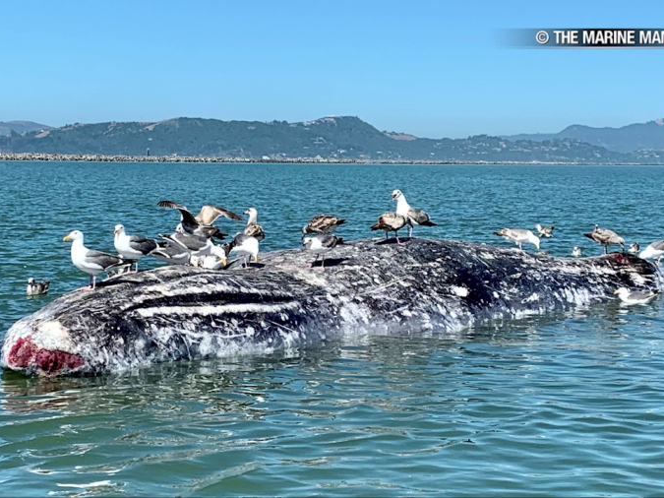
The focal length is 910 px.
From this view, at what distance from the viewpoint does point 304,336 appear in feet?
37.8

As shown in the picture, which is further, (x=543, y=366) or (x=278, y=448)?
(x=543, y=366)

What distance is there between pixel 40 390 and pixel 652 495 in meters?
6.25

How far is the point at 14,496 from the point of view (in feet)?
21.9

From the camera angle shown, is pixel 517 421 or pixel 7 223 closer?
pixel 517 421

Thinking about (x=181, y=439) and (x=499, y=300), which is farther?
(x=499, y=300)

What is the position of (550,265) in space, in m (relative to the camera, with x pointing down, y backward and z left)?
(0.26, -14.65, -3.55)

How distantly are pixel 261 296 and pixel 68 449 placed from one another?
4.08 m

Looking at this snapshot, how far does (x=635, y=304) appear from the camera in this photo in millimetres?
15012

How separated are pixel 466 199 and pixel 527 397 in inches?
2244

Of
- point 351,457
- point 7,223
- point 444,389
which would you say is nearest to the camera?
point 351,457

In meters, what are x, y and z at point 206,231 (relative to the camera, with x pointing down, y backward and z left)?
(-0.25, -13.15, 1.81)

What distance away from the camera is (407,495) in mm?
6626

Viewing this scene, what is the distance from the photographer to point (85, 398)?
931cm

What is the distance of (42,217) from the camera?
37.8 meters

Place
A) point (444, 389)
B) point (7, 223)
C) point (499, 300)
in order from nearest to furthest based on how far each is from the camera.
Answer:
point (444, 389), point (499, 300), point (7, 223)

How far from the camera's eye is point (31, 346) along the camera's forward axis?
33.1ft

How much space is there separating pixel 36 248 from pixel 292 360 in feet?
53.3

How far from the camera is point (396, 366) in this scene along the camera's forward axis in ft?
35.4

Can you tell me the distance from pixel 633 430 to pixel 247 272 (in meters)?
5.63

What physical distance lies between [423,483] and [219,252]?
661 centimetres

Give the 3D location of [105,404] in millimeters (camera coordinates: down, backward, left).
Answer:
(1539, -9087, 2245)

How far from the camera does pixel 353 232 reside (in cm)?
3349
